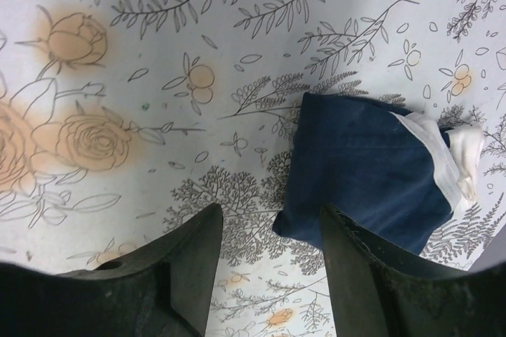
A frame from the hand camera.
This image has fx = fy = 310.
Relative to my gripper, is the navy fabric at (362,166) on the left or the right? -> right
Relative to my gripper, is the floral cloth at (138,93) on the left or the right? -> left
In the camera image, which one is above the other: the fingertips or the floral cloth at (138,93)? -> the floral cloth at (138,93)
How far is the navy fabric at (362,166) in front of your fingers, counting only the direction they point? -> 0.020 m
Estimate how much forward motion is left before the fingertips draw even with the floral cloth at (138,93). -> 0.020 m
